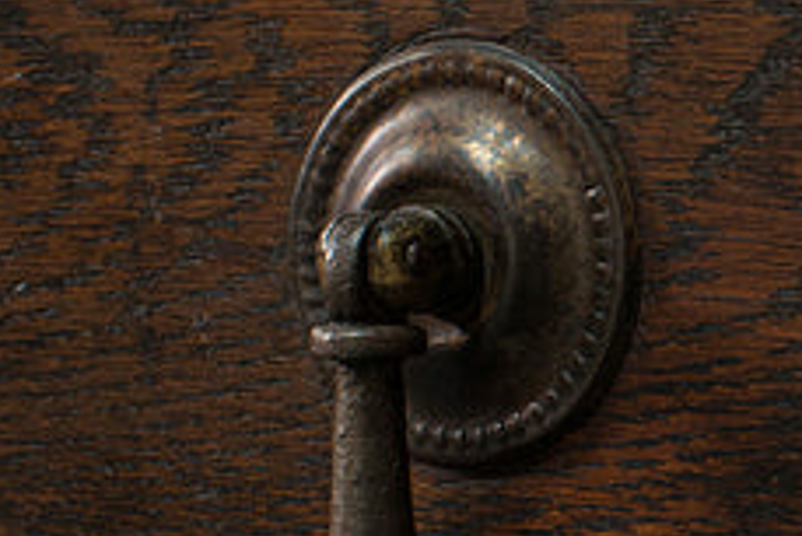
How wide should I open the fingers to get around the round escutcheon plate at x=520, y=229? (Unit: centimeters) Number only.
3.6
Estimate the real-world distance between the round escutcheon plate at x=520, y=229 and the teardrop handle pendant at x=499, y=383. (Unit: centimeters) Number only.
1.4
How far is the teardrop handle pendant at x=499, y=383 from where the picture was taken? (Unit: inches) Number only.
12.4
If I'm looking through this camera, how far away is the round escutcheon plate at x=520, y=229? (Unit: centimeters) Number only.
31.3
